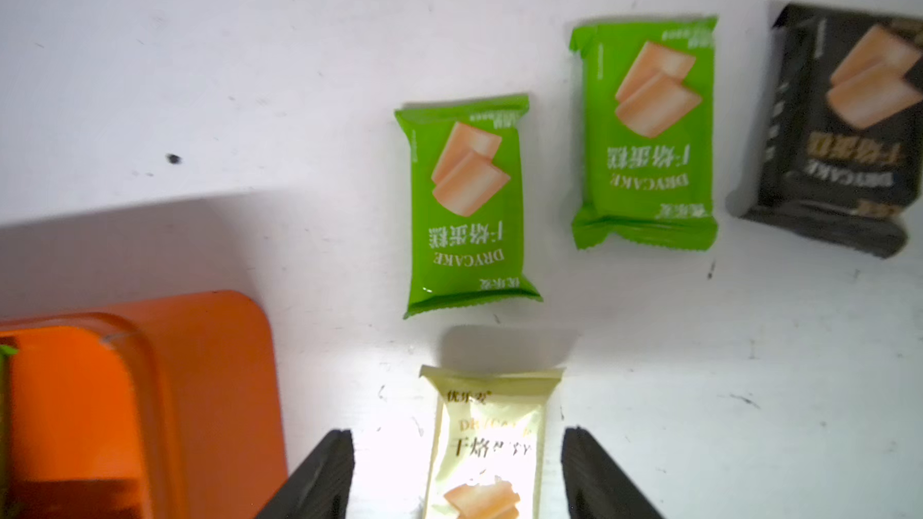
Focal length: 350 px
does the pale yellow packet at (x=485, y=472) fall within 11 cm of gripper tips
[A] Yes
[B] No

A

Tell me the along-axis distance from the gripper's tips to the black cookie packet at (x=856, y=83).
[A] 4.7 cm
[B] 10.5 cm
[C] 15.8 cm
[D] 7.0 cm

D

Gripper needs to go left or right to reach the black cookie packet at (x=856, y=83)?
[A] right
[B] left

A

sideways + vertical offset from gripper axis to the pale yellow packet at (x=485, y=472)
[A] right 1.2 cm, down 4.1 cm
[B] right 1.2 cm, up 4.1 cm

A

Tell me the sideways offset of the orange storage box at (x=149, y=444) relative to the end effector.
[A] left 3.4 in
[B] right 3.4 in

A

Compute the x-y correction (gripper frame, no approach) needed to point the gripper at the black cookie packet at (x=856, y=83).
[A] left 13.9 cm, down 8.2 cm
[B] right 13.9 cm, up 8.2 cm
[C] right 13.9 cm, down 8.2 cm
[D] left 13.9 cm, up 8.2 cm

B

